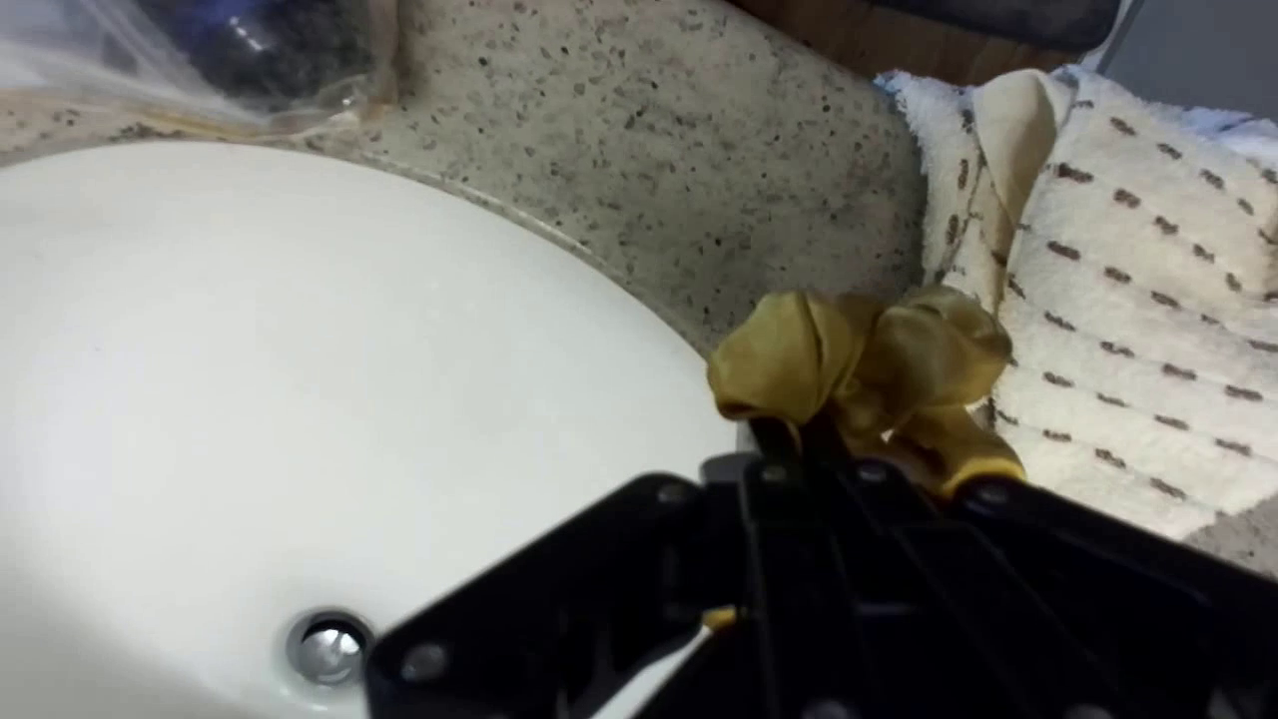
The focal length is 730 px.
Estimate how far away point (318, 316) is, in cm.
26.4
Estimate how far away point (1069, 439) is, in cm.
25.8
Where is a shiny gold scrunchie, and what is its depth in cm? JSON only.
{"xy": [872, 362], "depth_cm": 15.7}
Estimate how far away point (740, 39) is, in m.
0.245
